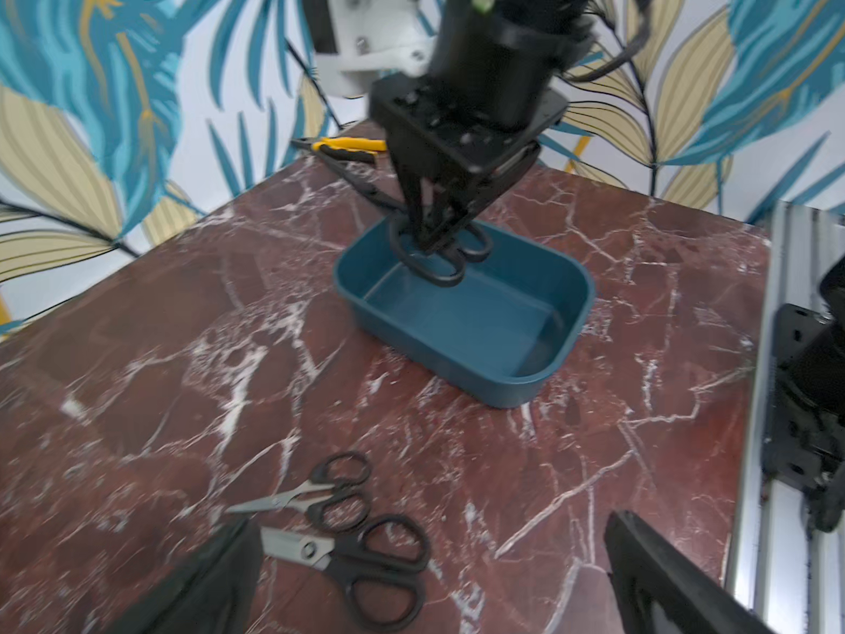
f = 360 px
Left of the end effector or right of it, where's the scissors at (344, 558)?
=> Pretty sure it's left.
What is the projected distance from the fingertips to the scissors at (344, 558) along the approach direction? Use mm.
=> 102 mm or so.
